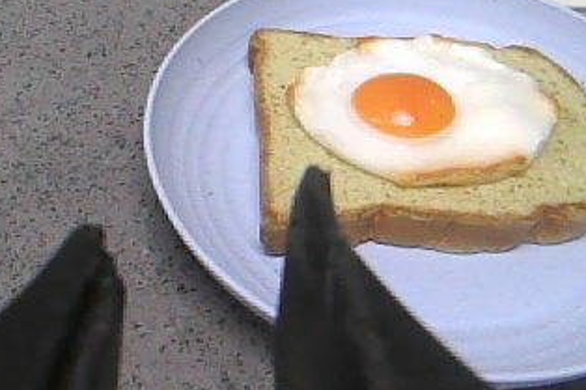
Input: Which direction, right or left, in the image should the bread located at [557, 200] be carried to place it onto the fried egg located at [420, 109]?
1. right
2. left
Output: 2
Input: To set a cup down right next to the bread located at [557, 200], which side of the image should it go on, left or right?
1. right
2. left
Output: 1
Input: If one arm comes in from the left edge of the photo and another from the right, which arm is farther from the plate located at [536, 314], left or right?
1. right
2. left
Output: 2
